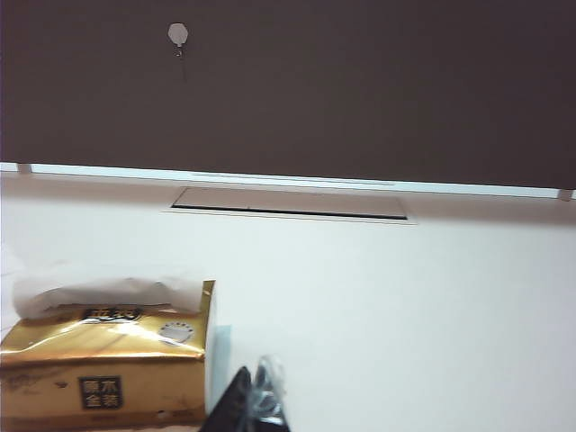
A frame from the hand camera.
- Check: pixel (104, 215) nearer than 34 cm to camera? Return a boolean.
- false
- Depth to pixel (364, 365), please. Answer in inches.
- About 13.5 in.
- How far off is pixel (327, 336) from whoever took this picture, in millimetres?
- Looks like 376 mm.
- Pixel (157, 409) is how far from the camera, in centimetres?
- Pixel (157, 409) sits about 27.2 cm away.
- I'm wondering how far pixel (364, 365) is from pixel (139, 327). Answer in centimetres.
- About 18.3 cm apart.
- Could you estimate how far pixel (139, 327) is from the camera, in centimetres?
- Close to 27.8 cm.
